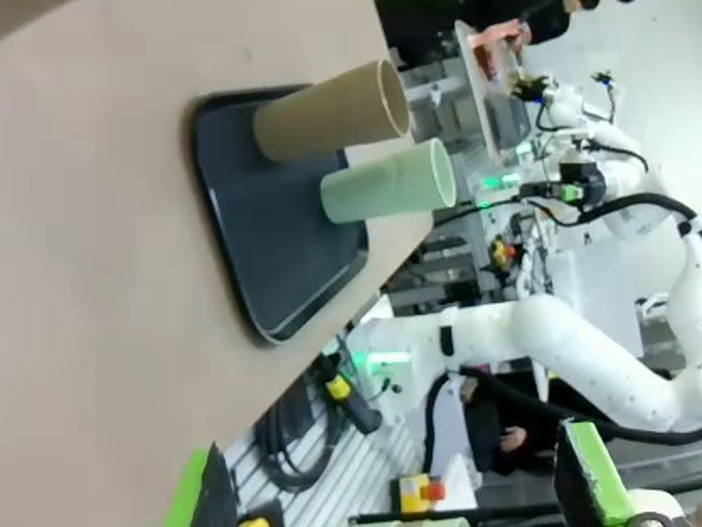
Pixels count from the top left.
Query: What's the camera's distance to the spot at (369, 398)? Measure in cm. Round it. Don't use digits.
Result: one hundred ten centimetres
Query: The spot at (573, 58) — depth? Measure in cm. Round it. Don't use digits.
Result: four hundred fifty-nine centimetres
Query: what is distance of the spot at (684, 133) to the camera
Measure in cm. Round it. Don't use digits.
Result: four hundred twenty-six centimetres
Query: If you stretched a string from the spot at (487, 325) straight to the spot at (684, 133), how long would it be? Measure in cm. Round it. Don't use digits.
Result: four hundred twelve centimetres
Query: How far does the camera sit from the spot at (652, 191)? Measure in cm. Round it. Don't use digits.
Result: one hundred five centimetres
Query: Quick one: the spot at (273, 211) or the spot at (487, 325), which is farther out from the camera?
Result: the spot at (487, 325)
